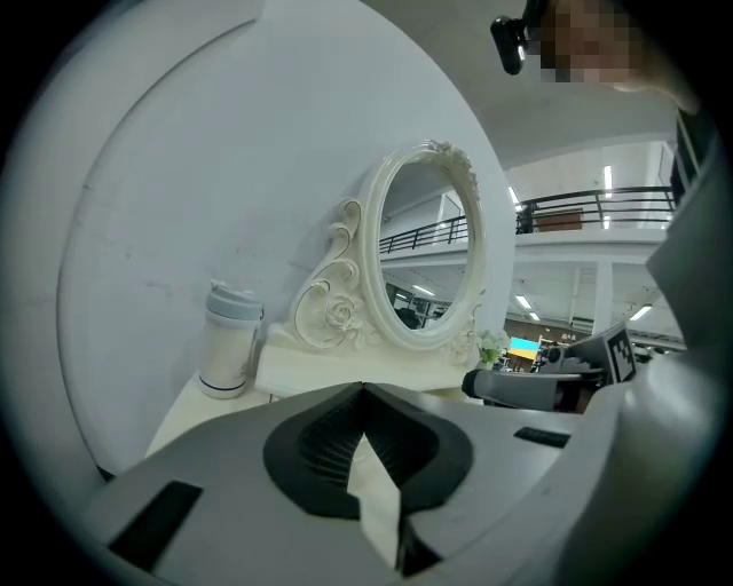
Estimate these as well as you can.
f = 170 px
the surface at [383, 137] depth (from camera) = 16.7 inches
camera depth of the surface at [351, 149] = 15.2 inches
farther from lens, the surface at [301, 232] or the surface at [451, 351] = the surface at [451, 351]
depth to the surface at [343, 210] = 13.1 inches
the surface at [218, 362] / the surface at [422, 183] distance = 26.9 inches
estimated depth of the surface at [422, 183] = 19.5 inches
